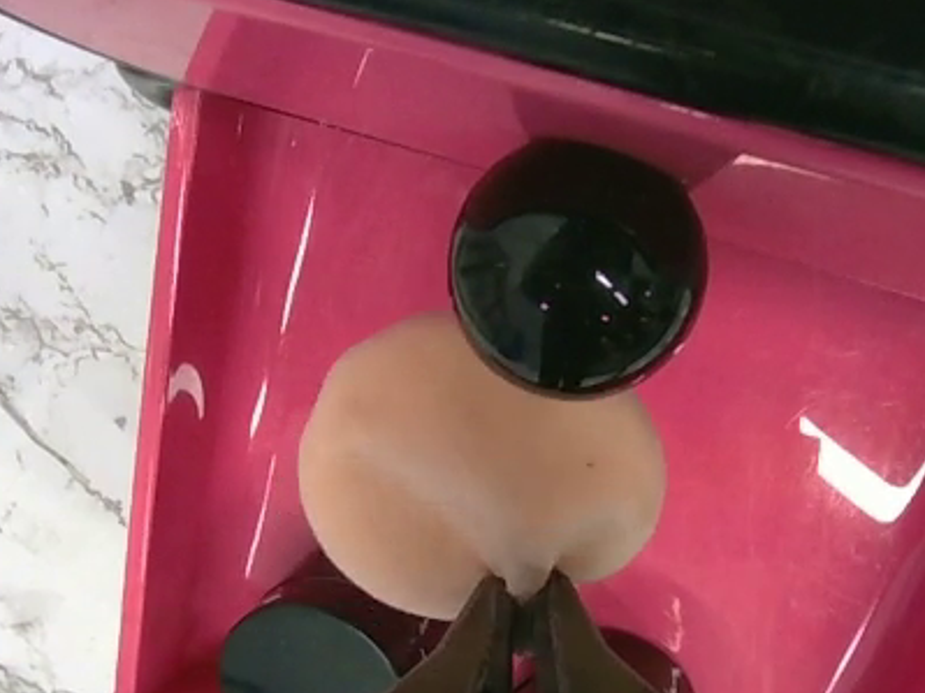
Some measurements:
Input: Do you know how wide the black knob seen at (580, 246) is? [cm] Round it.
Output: 3 centimeters
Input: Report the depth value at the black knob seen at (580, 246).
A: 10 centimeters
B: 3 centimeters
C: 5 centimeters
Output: A
